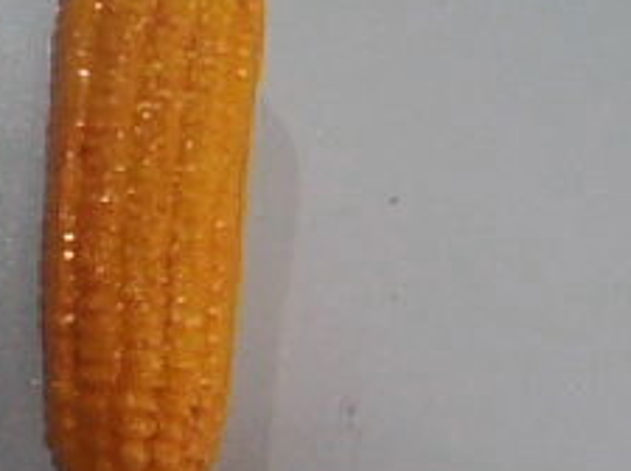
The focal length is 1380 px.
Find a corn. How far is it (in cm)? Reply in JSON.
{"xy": [164, 9], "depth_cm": 29.1}
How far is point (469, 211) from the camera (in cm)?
33.0
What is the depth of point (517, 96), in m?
0.341
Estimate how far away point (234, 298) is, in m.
0.290
